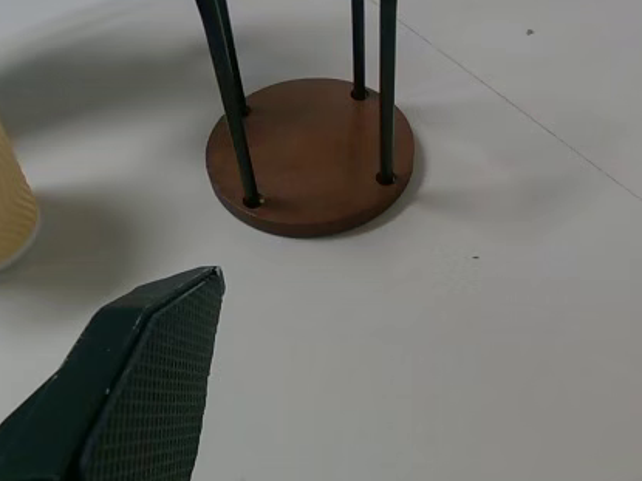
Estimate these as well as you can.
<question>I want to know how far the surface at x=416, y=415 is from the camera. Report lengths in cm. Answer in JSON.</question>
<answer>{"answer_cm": 23.3}</answer>
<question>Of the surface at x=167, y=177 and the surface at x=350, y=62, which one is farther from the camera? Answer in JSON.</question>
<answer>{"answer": "surface at x=350, y=62"}</answer>
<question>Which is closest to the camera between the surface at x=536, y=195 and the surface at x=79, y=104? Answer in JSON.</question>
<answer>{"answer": "surface at x=536, y=195"}</answer>
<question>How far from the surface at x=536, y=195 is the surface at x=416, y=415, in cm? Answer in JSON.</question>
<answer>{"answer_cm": 12.9}</answer>
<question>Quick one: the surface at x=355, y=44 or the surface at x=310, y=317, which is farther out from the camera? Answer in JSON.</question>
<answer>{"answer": "surface at x=355, y=44"}</answer>
